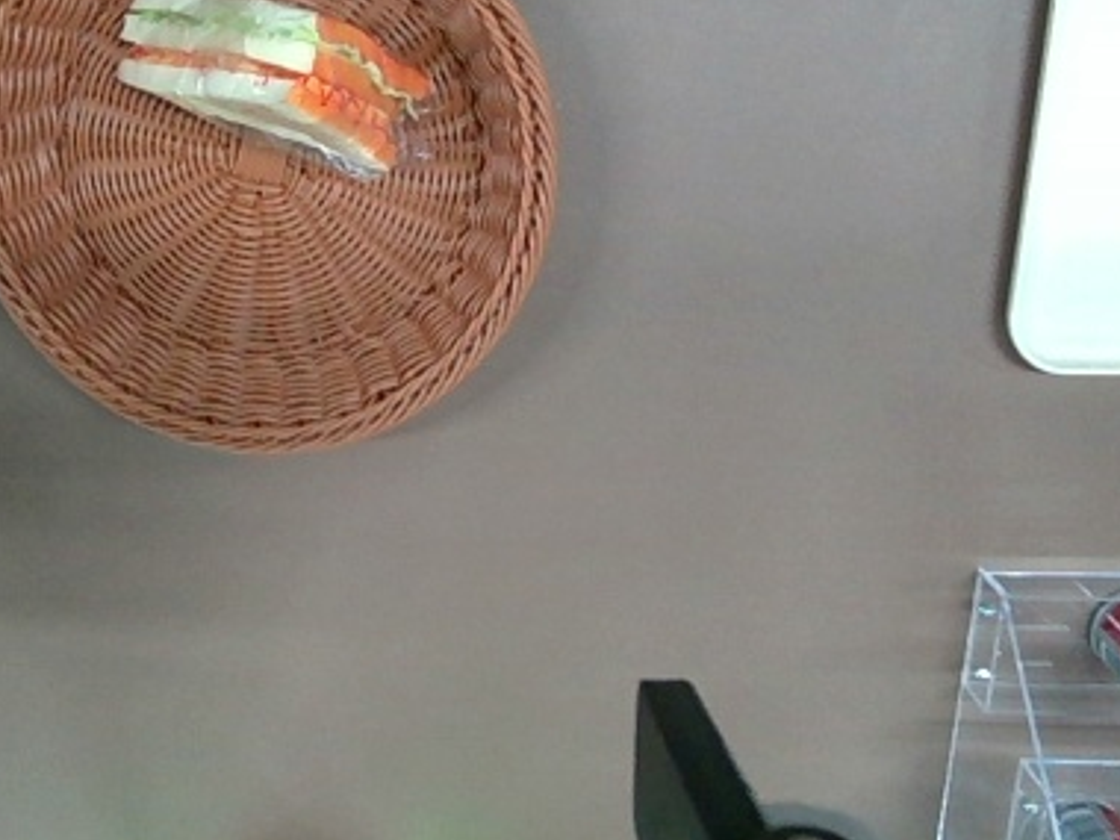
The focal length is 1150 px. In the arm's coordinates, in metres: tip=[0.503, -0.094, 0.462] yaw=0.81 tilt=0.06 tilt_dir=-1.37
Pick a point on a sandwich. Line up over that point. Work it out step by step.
Sandwich: pixel (272, 78)
Where the gripper would land: (464, 230)
Gap right in the image ≈ -0.075 m
Gap up in the image ≈ 0.082 m
Image right, in the arm's axes = (cos(yaw), sin(yaw)) = (cos(0.81), sin(0.81)) = (0.689, 0.724)
Image up, in the arm's axes = (-sin(yaw), cos(yaw)) = (-0.724, 0.689)
Move = gap right × image right + gap up × image up = -0.075 × (0.689, 0.724) + 0.082 × (-0.724, 0.689) = (-0.111, 0.002) m
Goal = tip + move = (0.503, -0.094) + (-0.111, 0.002) = (0.392, -0.092) m
Distance to move = √((-0.111)² + 0.002²) = 0.111 m
Lined up before moving (within 0.02 m)? 0.111 ≥ 0.02, so no
